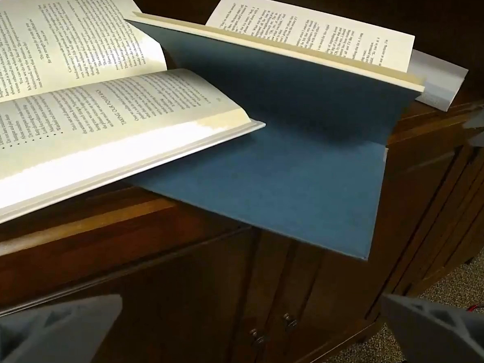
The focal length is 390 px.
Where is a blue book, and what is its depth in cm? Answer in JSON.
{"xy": [303, 176], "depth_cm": 35.8}
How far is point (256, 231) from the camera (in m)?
0.444
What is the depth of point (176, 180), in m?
0.340
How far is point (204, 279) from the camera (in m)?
0.444
